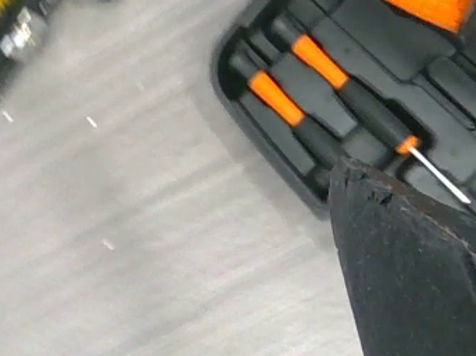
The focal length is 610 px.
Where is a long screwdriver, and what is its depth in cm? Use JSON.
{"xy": [393, 133], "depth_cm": 30.2}
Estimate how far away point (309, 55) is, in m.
0.32
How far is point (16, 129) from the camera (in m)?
0.38
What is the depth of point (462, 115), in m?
0.30
